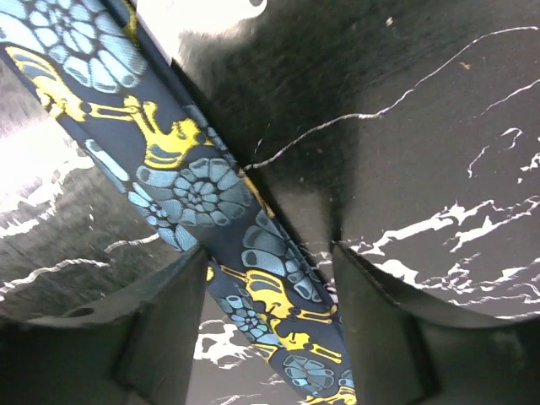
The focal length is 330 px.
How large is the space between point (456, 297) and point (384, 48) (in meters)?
0.135

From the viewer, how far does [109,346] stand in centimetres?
5.8

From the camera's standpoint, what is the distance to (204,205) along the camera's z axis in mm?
130

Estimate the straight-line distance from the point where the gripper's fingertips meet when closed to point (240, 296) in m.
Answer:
0.030

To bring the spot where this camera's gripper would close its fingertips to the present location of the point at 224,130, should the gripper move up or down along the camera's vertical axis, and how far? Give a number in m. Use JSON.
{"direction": "up", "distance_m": 0.046}

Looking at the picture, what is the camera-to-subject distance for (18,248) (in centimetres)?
15.3

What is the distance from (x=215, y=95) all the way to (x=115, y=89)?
0.032 metres

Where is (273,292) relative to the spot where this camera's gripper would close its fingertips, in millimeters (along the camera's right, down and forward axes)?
(2, 21, 7)

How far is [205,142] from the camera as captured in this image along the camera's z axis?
115 millimetres

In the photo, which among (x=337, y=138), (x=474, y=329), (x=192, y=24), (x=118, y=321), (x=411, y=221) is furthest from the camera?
(x=411, y=221)

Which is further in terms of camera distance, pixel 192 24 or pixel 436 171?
pixel 436 171

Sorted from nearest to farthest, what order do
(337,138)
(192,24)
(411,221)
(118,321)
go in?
(118,321)
(192,24)
(337,138)
(411,221)

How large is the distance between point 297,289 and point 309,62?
9.9 centimetres

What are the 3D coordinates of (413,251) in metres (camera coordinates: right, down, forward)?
(0.064, 0.021, 0.152)

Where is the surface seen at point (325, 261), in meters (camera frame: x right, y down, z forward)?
(0.024, 0.026, 0.156)

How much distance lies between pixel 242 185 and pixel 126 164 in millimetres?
43

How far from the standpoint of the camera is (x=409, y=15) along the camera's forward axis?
0.313 ft

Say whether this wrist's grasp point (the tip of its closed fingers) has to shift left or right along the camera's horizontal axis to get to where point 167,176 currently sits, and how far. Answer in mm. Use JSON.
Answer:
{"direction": "left", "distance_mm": 38}

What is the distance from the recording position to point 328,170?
0.416 feet

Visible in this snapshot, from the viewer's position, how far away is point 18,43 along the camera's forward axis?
0.321ft

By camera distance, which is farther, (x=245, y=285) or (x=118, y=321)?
(x=245, y=285)

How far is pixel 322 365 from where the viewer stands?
187 millimetres

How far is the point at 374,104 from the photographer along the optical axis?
0.365 feet

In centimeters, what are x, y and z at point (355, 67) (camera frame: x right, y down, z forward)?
(2.6, -4.4, 10.4)

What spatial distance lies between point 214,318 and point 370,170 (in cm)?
11.8

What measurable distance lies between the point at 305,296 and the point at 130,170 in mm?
95
